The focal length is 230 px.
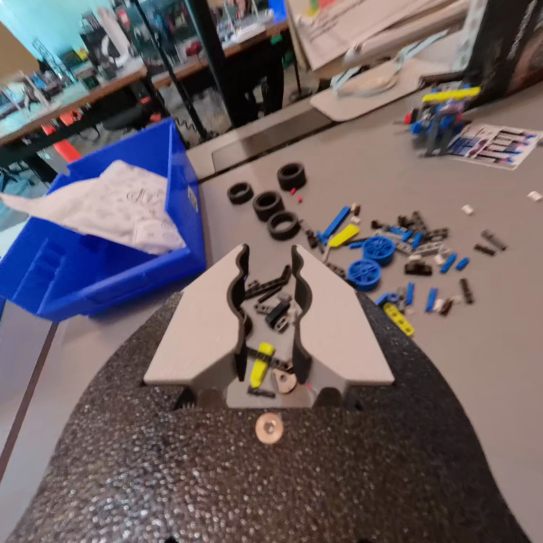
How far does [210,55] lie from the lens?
60.4cm

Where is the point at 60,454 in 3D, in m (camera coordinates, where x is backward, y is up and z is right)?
(-0.049, -0.040, -0.045)

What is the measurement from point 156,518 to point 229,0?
201.0 centimetres

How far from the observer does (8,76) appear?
3.772ft

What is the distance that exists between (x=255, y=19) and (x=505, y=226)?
190.7cm

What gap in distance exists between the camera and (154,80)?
1.245m

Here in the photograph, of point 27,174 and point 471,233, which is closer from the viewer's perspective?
point 471,233

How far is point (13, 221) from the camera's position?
246.6cm

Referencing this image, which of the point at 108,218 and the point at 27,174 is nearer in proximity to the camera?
the point at 108,218

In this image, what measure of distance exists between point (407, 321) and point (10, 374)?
48.0 centimetres

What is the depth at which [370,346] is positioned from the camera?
0.073 metres

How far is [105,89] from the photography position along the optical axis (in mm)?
1203

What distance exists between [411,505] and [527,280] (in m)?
0.247

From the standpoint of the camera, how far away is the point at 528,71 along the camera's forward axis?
31.5 cm

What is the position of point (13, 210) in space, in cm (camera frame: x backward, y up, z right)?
(-264.5, 70.4, -299.6)

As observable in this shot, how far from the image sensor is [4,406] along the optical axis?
0.270 m

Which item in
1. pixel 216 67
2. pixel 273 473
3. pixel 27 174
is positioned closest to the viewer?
pixel 273 473

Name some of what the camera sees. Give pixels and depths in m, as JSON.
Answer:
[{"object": "sticker sheet", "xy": [493, 145], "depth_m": 0.289}, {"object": "blue bin", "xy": [97, 243], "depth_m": 0.388}]
